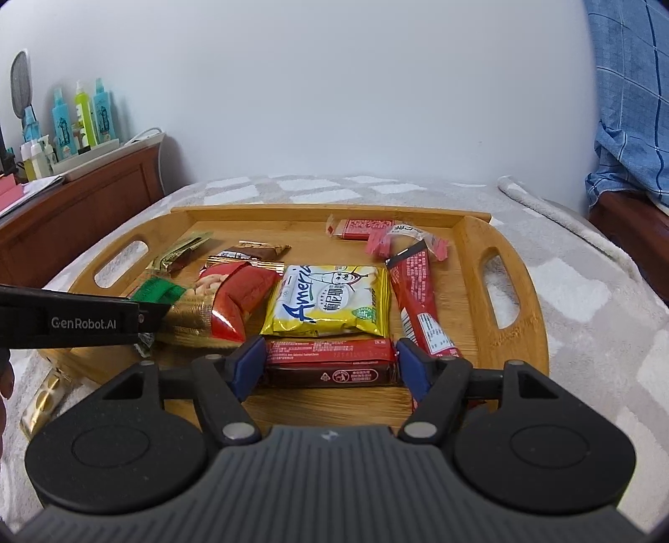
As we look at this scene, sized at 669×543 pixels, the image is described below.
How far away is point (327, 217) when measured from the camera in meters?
0.326

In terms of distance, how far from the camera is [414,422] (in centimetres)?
6.0

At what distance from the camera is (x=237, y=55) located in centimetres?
51.7

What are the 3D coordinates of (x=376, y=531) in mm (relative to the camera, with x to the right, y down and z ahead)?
(6, 38, 33)

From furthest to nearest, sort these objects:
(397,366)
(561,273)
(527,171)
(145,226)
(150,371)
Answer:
(527,171) → (145,226) → (561,273) → (397,366) → (150,371)

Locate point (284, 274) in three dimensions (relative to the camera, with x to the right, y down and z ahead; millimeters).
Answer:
(-35, 5, 226)

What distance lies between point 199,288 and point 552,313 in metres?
0.259

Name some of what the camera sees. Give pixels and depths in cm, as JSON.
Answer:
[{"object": "flat dark-red rectangular snack bar", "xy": [330, 361], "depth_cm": 15.7}, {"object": "long red stick sachet", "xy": [422, 297], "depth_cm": 19.5}]

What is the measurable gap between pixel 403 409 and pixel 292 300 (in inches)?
3.87

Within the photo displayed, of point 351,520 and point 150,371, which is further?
point 150,371

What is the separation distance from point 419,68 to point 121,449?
2.015 feet

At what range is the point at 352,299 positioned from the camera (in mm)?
197

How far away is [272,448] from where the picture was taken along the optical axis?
5.1cm

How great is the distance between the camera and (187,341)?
16.7 centimetres

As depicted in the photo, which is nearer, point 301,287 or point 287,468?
point 287,468

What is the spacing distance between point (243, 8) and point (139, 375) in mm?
688

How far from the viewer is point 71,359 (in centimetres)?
16.2

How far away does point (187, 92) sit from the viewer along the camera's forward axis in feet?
1.904
